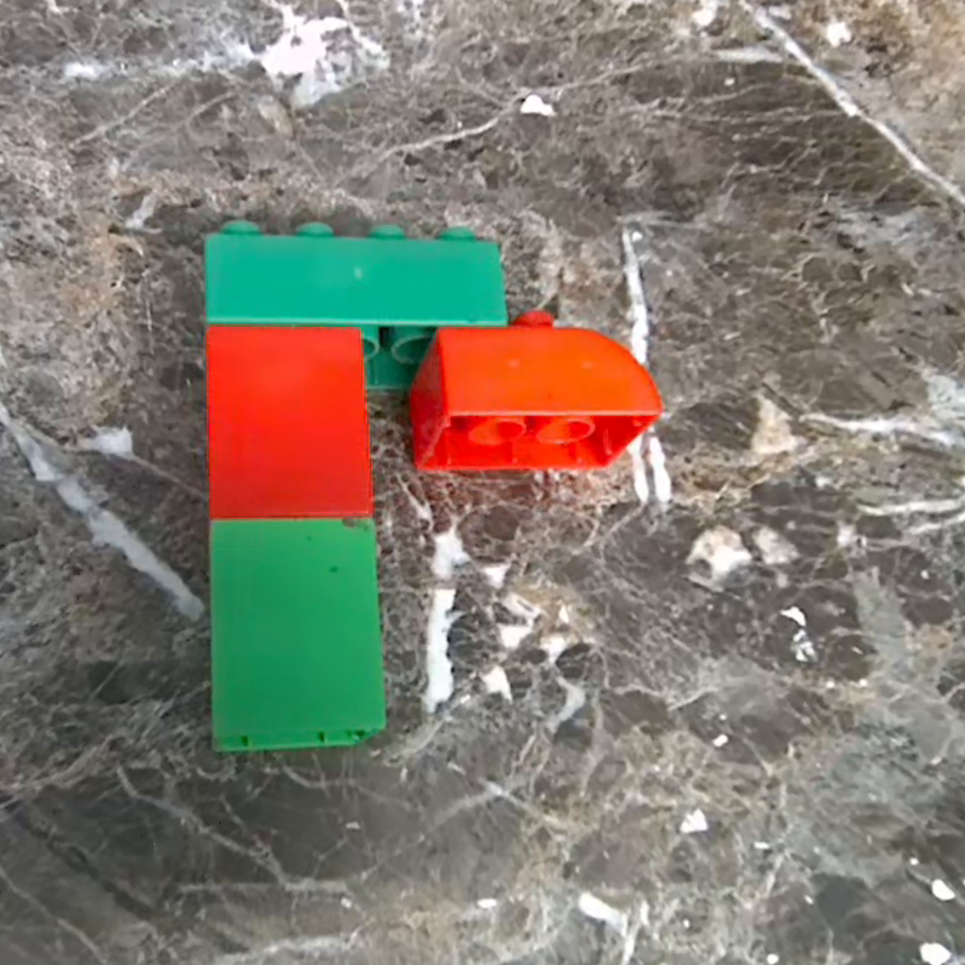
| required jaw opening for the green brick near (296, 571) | 3.1 centimeters |
